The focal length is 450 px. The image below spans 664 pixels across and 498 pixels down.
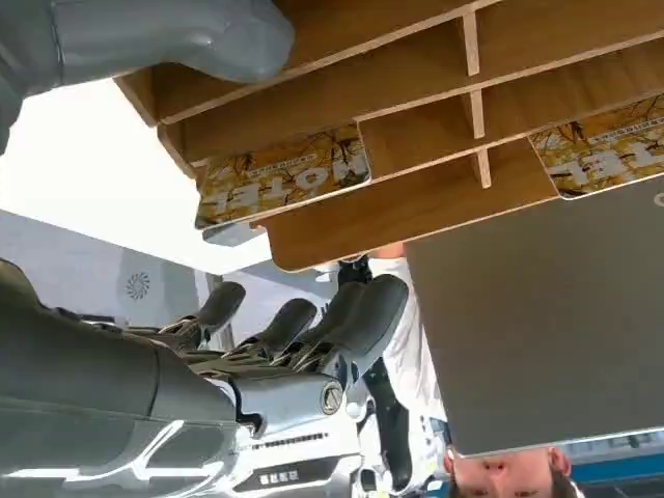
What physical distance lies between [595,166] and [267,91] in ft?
0.36

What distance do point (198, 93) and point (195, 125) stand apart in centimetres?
2.0

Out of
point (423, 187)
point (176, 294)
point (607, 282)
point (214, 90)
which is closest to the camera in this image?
point (214, 90)

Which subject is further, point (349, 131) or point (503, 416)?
point (503, 416)

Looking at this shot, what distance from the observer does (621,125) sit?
0.15 m

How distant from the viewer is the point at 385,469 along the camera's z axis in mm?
1874

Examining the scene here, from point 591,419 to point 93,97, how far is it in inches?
13.17

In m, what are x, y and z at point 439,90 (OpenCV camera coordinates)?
(0.033, -0.049, 0.143)

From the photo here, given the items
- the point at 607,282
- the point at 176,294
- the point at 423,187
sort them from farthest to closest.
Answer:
1. the point at 176,294
2. the point at 607,282
3. the point at 423,187

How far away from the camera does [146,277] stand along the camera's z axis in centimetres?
148.5

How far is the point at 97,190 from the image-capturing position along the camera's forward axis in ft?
1.20

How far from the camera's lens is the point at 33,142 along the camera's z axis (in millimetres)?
292

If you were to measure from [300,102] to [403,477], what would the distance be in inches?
81.36

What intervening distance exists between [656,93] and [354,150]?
0.10 m

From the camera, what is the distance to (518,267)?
0.918 feet

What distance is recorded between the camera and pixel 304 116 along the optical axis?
0.15 m

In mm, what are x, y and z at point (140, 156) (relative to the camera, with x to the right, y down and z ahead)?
(-148, -72, 336)

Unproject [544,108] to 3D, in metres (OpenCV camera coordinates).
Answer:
(0.072, -0.048, 0.158)

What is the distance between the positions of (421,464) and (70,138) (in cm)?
209.3

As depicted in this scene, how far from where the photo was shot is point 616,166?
14.0 cm

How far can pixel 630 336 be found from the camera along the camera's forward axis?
246mm

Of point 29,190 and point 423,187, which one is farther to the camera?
point 29,190
